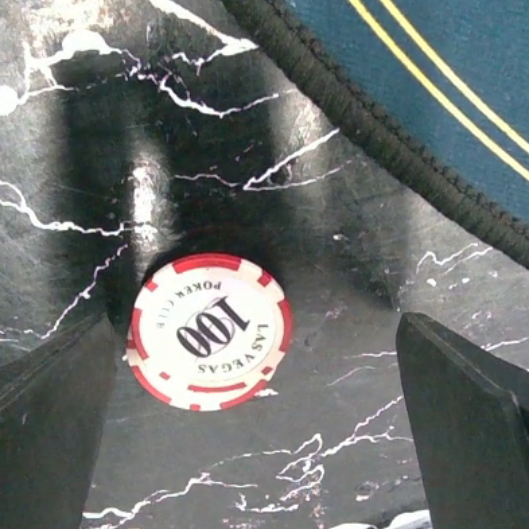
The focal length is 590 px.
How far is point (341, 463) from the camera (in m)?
0.183
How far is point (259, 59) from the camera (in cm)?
12.7
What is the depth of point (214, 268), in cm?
13.9
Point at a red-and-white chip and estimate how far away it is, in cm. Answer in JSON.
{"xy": [210, 329], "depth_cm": 14.6}
